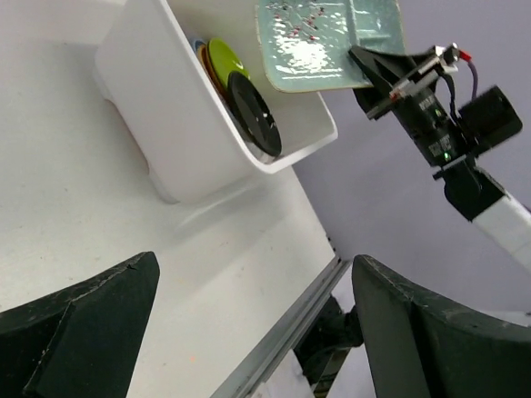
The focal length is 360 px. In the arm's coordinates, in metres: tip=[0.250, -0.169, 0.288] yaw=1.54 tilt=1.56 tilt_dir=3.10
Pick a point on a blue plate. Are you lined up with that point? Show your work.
Blue plate: at (305, 36)
Where the gripper would land if it went straight down: (8, 375)
Offset right in the image: about 0.090 m
Offset up in the image: about 0.372 m
Image right, in the arm's axes = (cos(yaw), sin(yaw)) = (cos(1.54), sin(1.54)) = (0.031, 1.000)
Image up, in the arm's axes = (-sin(yaw), cos(yaw)) = (-1.000, 0.031)
Move = offset right * image right + offset up * image up = 0.090 * (0.031, 1.000) + 0.372 * (-1.000, 0.031) = (-0.369, 0.102) m
Target = tip + move = (0.250, -0.169) + (-0.369, 0.102) = (-0.119, -0.067) m
Distance to move = sqrt((-0.369)^2 + 0.102^2) = 0.383 m
Lined up (within 0.02 m)? 0.383 >= 0.02, so no
